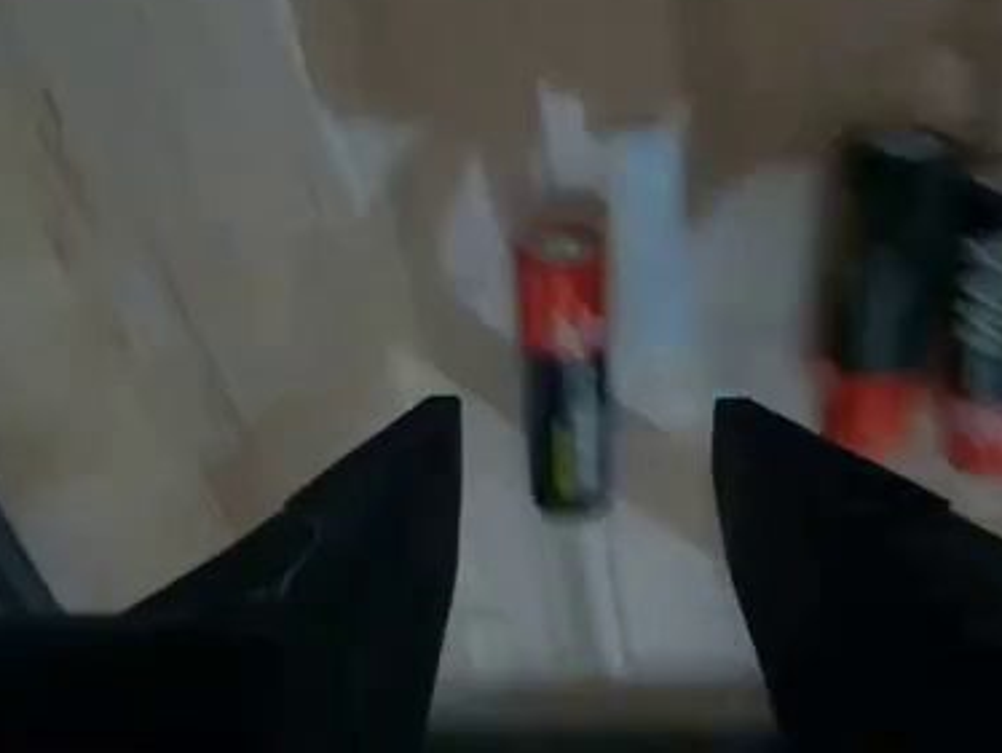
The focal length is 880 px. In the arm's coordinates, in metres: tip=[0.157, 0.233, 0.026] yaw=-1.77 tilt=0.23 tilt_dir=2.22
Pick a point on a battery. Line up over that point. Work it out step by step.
Battery: at (561, 253)
Going straight down, the gripper lands at: (600, 335)
Error right in the image ~ -0.007 m
Error up in the image ~ 0.011 m
Image right, in the arm's axes = (cos(yaw), sin(yaw)) = (cos(-1.77), sin(-1.77)) = (-0.198, -0.980)
Image up, in the arm's axes = (-sin(yaw), cos(yaw)) = (0.980, -0.198)
Move = error right * image right + error up * image up = -0.007 * (-0.198, -0.980) + 0.011 * (0.980, -0.198) = (0.012, 0.005) m
Target = tip + move = (0.157, 0.233) + (0.012, 0.005) = (0.169, 0.238) m
Length of the move = sqrt(0.012**2 + 0.005**2) = 0.013 m
Lined up to begin with (within 0.02 m)? 0.013 < 0.02, so yes
